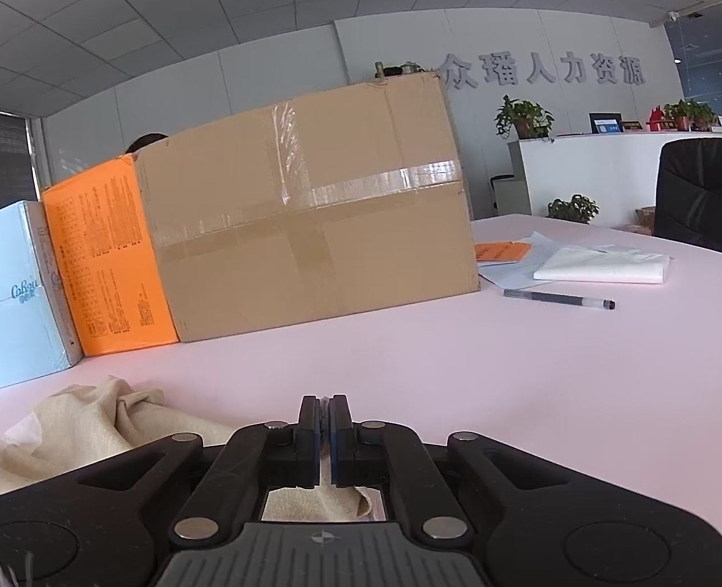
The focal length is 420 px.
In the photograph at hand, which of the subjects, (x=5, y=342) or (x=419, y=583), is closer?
(x=419, y=583)

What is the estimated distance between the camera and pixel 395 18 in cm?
382.7

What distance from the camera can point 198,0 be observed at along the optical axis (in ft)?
8.550

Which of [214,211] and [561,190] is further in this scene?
[561,190]

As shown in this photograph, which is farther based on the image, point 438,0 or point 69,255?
point 438,0

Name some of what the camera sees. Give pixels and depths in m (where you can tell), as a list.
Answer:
- pen (559, 299): 0.443 m
- beige garment (73, 436)

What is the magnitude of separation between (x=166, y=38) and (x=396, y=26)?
235.7cm

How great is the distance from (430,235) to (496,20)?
15.667 feet

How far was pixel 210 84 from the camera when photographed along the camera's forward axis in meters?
3.859

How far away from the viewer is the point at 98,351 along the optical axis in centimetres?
60.2

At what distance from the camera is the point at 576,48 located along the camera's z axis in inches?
158.25

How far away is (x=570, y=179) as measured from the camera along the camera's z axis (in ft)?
9.184

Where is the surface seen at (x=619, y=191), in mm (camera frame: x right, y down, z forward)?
(2039, -799, 2789)

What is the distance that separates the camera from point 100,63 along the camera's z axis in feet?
9.844

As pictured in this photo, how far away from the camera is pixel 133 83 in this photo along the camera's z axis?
12.202 feet

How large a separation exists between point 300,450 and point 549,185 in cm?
318.6

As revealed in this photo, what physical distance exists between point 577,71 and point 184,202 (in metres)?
5.251

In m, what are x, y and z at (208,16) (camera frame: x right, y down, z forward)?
(-1.268, -2.455, 2.949)
